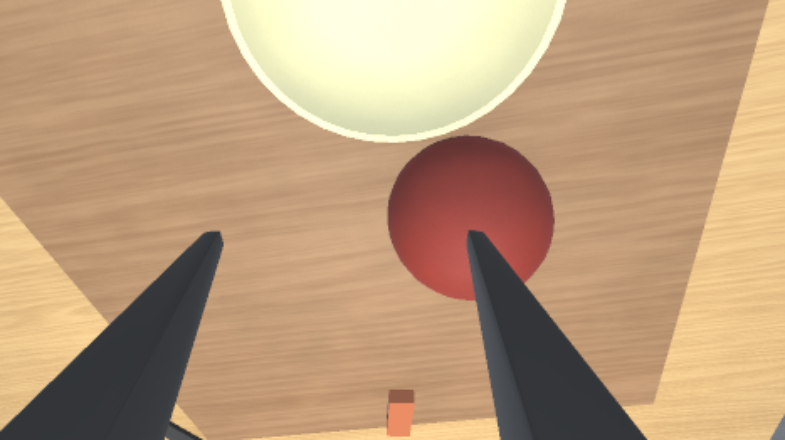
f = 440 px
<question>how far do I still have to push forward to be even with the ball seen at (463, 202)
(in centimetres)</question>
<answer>Around 2.5 centimeters</answer>
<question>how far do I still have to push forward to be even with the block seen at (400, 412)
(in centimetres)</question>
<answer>Around 6.3 centimeters</answer>
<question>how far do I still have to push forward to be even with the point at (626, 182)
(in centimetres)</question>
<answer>Around 7.8 centimeters</answer>
